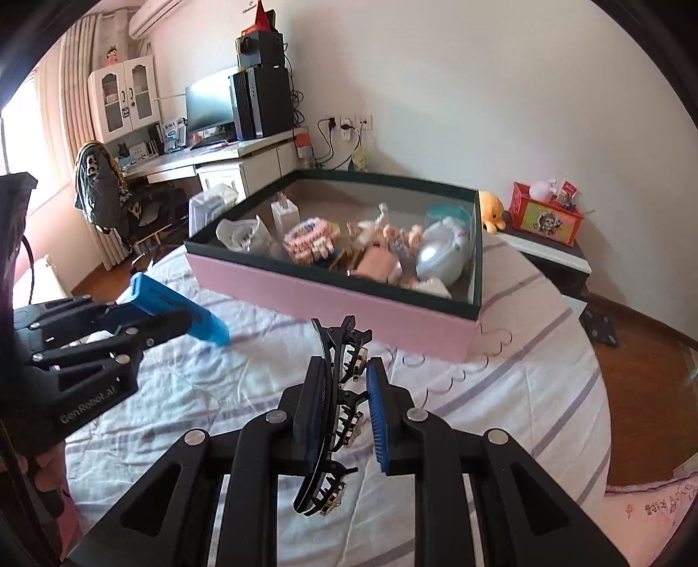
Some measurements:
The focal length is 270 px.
Camera-to-black hair clip near (338,392) range?

About 107 millimeters.

Distance of pixel (396,210) from the lens?

About 366 millimeters.

How far is pixel (340,114) to pixel (530,403)?

About 1415 millimeters.

what is distance of pixel (136,171) to the camera

About 1258 millimeters.

Looking at this photo, would you say pixel (530,403) is nearer to the camera than pixel (157,187)?

Yes.

Work out how far pixel (340,114) is from the camera's viewpoint.

About 1131 millimeters.

Compute the depth of pixel (339,238) in camera coordinates.

About 256 millimeters.

I'm checking: pixel (486,136) further than 490 millimeters from the camera?

Yes.

